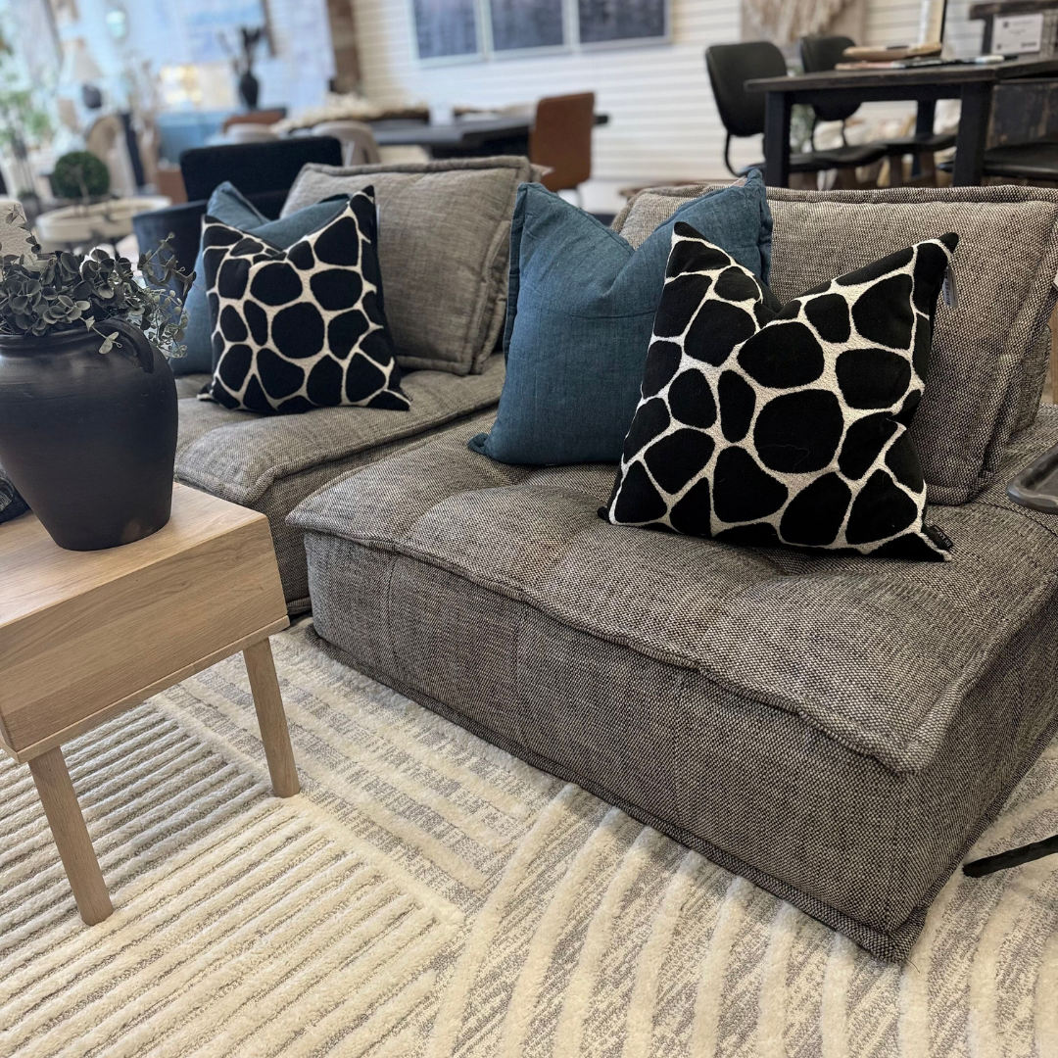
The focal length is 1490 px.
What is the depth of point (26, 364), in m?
2.092
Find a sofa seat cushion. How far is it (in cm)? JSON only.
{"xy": [315, 451], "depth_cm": 280.0}
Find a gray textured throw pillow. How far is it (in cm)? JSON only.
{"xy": [436, 250], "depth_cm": 303.6}
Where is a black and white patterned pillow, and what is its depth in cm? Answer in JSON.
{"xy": [786, 408], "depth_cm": 218.9}
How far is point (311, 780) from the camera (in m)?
2.442
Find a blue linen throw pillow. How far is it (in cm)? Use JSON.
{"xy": [595, 318], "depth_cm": 248.9}
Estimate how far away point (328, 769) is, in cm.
246.0
